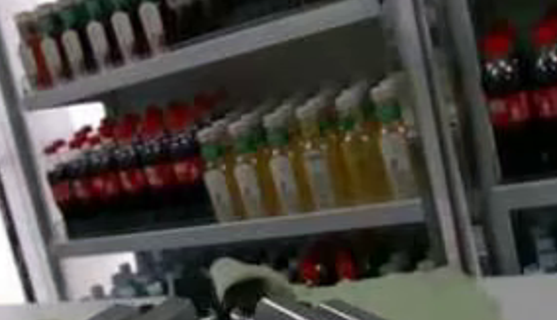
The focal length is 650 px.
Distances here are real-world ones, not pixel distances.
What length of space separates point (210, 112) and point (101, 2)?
0.335 metres

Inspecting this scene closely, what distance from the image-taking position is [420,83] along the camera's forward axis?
0.990 metres

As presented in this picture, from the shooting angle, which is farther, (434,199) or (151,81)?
(151,81)

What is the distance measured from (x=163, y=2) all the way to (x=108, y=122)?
1.213ft

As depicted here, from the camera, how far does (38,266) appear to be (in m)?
2.444

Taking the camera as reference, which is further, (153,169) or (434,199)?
(153,169)

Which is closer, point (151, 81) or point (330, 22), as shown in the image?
point (330, 22)

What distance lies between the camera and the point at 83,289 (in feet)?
7.858

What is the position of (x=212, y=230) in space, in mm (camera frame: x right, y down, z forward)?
(-135, 140, 1295)

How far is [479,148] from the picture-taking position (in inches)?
42.59

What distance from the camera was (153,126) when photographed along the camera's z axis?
4.484ft

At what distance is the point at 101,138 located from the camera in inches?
56.19

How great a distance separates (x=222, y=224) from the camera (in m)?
1.296

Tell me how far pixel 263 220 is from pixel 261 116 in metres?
0.220

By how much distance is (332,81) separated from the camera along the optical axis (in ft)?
4.835

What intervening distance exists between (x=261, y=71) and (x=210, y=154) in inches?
12.71

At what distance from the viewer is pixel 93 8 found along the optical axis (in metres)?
1.368

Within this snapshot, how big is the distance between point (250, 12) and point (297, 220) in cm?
40.5

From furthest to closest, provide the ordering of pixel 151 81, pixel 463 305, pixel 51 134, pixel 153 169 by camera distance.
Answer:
pixel 51 134, pixel 151 81, pixel 153 169, pixel 463 305

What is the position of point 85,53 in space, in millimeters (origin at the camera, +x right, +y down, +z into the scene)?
(-435, -237, 1412)

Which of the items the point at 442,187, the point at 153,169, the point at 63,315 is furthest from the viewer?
the point at 153,169

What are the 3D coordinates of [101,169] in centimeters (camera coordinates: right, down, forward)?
(-39.6, 2.2, 140.9)

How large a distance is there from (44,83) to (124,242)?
0.424 metres
